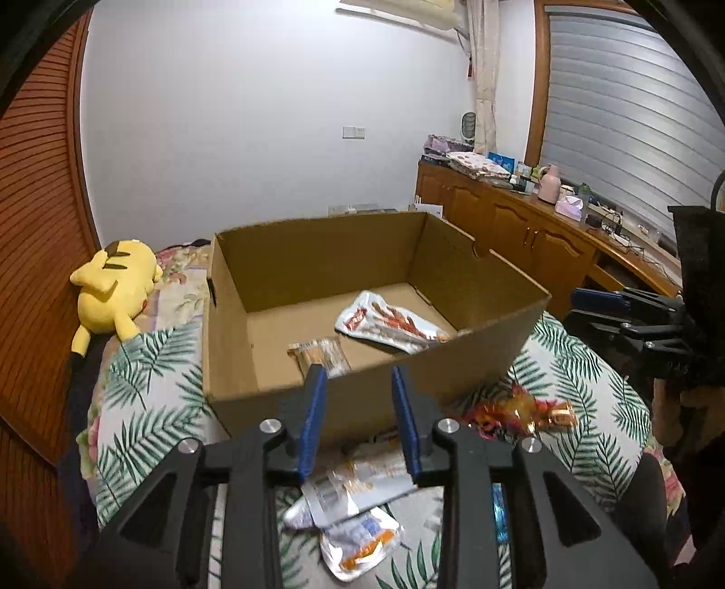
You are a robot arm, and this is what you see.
- The cardboard box located at 476,363 closer than 20 inches to the lens? Answer in JSON.
- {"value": true}
- Which sits further from the lens, the white pouch located at 390,326 or the wooden cabinet located at 521,227? Answer in JSON.
- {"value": "wooden cabinet"}
- Which of the spot at 445,79 or the brown bar located at 324,356 is the shorter distance from the camera? Answer in JSON.
- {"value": "brown bar located at 324,356"}
- Work out how far the white pouch located at 390,326 is from the cardboard box located at 476,363. (Unit: inches) A rough figure will do. Answer in JSON.
- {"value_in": 5}
- Depth of the spot at 236,213 from the viewer? (Unit: inches) A rough figure will do. Answer in JSON.
- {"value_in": 69}
- From where this photo was taken, how far away is the bed located at 150,408? (Unit: inches) A rough figure will do. Answer in JSON.
- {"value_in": 9}
- Tell me whether the spot at 165,350 is closer to the camera than the spot at 149,253. Answer in JSON.
- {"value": true}
- Between the spot at 552,230 and the spot at 156,229, what's closest to the camera? Answer in JSON.
- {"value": "spot at 552,230"}
